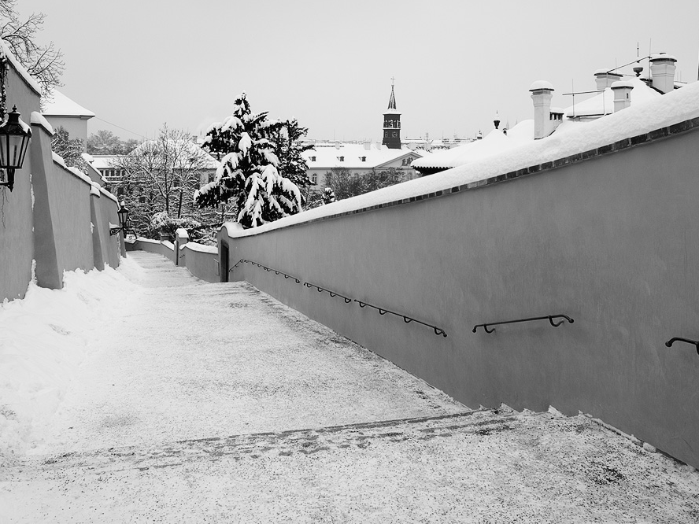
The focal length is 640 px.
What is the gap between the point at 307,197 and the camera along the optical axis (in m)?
45.9

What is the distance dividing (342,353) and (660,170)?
5348mm

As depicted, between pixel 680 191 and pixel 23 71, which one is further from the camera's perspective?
pixel 23 71

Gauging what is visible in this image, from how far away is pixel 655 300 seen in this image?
11.4 feet

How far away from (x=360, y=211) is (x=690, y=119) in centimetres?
566

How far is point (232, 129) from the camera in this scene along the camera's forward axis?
99.1 ft

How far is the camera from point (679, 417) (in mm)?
3327

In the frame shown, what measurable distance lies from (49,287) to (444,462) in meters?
8.00

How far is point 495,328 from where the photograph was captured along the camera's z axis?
5.18m

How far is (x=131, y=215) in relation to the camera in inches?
2159

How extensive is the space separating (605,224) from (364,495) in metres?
2.10

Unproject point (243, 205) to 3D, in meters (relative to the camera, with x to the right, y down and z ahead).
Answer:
(-4.95, -2.63, 29.64)

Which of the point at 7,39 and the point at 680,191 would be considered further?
the point at 7,39

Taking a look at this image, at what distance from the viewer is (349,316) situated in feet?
29.9

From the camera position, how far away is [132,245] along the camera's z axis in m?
54.5

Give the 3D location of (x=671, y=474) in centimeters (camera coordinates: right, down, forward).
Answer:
(160, 106, 322)

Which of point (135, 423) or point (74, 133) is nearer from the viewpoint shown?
point (135, 423)

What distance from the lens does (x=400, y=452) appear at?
3.72 m

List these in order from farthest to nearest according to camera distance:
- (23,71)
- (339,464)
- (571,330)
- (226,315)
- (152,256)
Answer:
(152,256)
(226,315)
(23,71)
(571,330)
(339,464)

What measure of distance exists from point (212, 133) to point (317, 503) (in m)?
29.0

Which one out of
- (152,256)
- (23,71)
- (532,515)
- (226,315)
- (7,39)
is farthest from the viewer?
(152,256)

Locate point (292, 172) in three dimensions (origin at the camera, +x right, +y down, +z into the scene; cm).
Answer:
(-328, -512, 3646)

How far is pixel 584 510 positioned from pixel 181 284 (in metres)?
23.0
